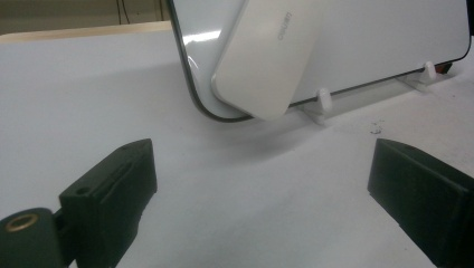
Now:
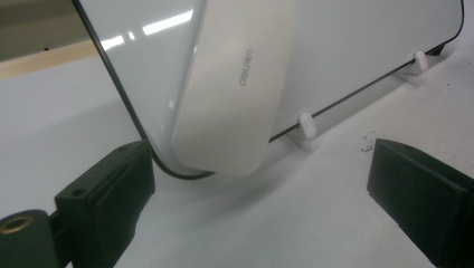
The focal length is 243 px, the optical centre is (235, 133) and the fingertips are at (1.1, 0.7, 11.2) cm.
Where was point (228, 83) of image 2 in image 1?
[268, 35]
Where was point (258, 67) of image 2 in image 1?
[294, 27]
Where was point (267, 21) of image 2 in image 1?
out of view
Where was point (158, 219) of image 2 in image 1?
[183, 155]
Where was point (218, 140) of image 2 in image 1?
[252, 81]
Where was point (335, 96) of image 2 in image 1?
[352, 82]
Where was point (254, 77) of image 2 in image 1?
[290, 34]
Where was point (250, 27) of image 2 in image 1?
out of view
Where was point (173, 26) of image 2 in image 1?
out of view
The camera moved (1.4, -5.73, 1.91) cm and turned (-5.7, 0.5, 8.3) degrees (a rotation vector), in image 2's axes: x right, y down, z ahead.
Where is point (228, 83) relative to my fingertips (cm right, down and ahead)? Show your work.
In image 1: (268, 35)
Lens distortion: small
With the camera's turn undone = (268, 35) rotated by (5.7, -0.5, -8.3) degrees = (250, 2)
Parallax in y = 2 - 83 = -81 px
Pixels from centre = 2 - 133 = -131 px
Depth = (focal length * move down - pixels from centre * move ahead) / parallax = (243 * (-5.73) - (-131) * 1.91) / (-81) = (-1392.39 - (-250.21)) / (-81) = -1142.18 / (-81) = 14.1 cm
Right of the camera = (x - centre x) * depth / focal length = (228 - 235) * 14.1 / 243 = -0.4 cm
Down from the camera = (y - centre y) * depth / focal length = (83 - 133) * 14.1 / 243 = -2.9 cm
From the fingertips = (right, down, depth) - fingertips = (-0.4, -2.9, 14.1) - (1.1, 0.7, 11.2) = (-1.5, -3.6, 2.9) cm
If I closed now, would that point be between the fingertips? no
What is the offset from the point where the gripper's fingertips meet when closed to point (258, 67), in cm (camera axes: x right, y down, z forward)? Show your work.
In image 1: (294, 27)
Lens distortion: small
With the camera's turn undone = (294, 27) rotated by (5.7, -0.5, -8.3) degrees = (276, -11)
Parallax in y = -11 - 67 = -78 px
Pixels from centre = -11 - 133 = -144 px
Depth = (focal length * move down - pixels from centre * move ahead) / parallax = (243 * (-5.73) - (-144) * 1.91) / (-78) = (-1392.39 - (-275.04)) / (-78) = -1117.35 / (-78) = 14.3 cm
Right of the camera = (x - centre x) * depth / focal length = (258 - 235) * 14.3 / 243 = 1.4 cm
Down from the camera = (y - centre y) * depth / focal length = (67 - 133) * 14.3 / 243 = -3.9 cm
From the fingertips = (right, down, depth) - fingertips = (1.4, -3.9, 14.3) - (1.1, 0.7, 11.2) = (0.3, -4.6, 3.1) cm
If I closed now, would that point be between the fingertips? no
